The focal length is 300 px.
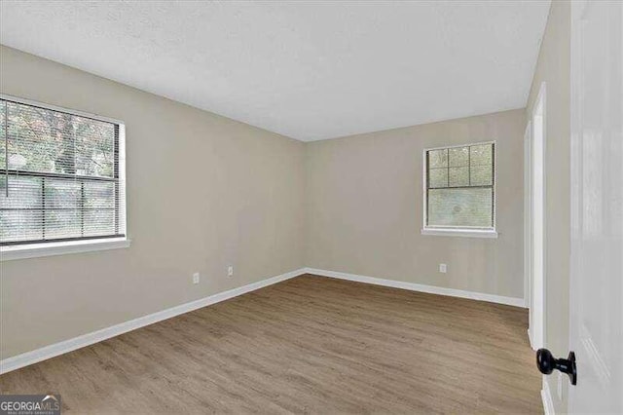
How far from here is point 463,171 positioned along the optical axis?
419 centimetres

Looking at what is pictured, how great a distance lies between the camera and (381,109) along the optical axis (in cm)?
377

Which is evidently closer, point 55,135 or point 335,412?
point 335,412

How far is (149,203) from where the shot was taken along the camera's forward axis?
10.7 ft

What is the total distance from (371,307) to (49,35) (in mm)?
4020

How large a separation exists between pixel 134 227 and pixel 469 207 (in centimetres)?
422

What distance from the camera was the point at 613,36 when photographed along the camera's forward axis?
497 mm

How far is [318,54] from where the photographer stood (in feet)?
7.92

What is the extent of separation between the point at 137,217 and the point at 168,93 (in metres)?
1.40

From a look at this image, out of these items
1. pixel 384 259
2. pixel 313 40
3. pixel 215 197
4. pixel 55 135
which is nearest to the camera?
pixel 313 40

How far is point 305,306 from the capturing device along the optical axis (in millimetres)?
3844

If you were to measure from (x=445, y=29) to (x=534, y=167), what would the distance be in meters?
1.41

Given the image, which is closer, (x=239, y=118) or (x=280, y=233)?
(x=239, y=118)

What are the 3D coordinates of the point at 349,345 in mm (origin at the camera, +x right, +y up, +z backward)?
(358, -1282, -2762)

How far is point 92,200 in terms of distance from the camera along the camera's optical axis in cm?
287

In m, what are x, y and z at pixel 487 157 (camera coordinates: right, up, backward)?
(2.38, 0.68, -4.02)

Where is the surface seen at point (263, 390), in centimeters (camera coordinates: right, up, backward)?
(-34, -130, -212)

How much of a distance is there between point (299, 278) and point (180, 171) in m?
2.76

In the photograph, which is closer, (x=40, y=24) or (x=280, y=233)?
(x=40, y=24)

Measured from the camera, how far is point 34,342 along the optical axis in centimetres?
245

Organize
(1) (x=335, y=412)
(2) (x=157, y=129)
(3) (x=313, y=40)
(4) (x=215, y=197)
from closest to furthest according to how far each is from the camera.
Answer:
(1) (x=335, y=412)
(3) (x=313, y=40)
(2) (x=157, y=129)
(4) (x=215, y=197)

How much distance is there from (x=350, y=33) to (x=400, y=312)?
3.01m

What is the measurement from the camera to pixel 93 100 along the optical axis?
283 cm
